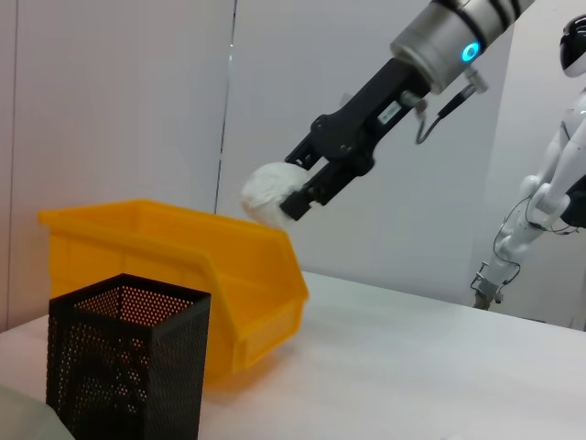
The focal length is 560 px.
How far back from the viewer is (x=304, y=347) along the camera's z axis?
0.583 meters

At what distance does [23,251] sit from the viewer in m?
0.562

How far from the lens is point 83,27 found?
58.3cm

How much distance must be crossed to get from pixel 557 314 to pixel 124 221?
236.2 centimetres

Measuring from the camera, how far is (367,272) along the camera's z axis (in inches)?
33.59

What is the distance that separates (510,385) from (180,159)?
1.673 feet

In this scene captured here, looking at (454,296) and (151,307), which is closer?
(151,307)

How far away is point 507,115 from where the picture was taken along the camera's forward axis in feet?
7.905

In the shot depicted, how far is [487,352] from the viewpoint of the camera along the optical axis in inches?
24.81

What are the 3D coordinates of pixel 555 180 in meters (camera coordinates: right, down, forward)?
(0.844, -0.133, 1.771)

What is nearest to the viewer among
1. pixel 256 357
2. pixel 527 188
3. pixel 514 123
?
pixel 256 357

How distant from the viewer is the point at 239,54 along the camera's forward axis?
86.5 cm

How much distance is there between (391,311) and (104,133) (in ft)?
1.364

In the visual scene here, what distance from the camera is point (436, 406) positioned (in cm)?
49.2

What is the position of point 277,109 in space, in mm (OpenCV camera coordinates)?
(-14, -174, 861)

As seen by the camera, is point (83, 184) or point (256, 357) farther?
point (83, 184)

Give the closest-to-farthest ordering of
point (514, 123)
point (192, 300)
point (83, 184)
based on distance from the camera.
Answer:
1. point (192, 300)
2. point (83, 184)
3. point (514, 123)

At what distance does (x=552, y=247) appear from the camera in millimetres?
2456

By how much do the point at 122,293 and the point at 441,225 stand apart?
0.539m

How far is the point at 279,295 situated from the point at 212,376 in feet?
0.410

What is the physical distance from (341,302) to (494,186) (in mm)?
1945

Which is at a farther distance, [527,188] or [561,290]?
[561,290]

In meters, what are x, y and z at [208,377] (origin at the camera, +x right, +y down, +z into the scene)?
(-0.064, 0.127, 0.458)
